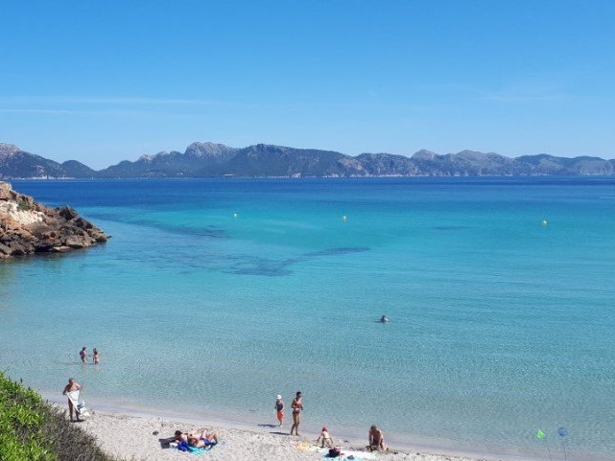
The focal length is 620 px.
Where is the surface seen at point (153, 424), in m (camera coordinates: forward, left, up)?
(16.16, 4.05, -5.10)

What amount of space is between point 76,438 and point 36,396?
3.71ft

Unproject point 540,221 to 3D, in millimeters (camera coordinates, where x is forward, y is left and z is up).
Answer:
(72188, -25914, 963)

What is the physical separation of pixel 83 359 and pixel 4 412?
38.8 ft

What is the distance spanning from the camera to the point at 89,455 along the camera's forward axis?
420 inches

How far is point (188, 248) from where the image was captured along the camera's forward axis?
4855 centimetres

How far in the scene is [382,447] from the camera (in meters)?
15.0

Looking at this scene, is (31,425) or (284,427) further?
(284,427)

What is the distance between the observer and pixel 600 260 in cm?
4298

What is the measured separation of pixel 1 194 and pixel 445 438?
45.8 m

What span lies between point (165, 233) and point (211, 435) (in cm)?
4588

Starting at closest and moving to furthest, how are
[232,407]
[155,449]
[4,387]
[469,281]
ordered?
[4,387], [155,449], [232,407], [469,281]

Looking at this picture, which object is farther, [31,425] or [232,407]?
[232,407]

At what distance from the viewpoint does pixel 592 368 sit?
68.7ft

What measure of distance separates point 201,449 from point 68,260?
3144 centimetres

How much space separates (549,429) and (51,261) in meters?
35.3

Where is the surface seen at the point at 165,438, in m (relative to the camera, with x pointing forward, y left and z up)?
(15.32, 3.54, -5.19)

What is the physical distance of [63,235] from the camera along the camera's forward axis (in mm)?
48318

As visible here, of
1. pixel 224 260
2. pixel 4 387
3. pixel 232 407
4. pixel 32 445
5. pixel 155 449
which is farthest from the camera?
pixel 224 260

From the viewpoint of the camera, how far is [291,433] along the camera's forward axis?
16.0m

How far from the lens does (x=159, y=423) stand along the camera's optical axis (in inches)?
639

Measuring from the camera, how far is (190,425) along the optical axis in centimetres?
1624

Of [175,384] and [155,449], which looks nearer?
[155,449]
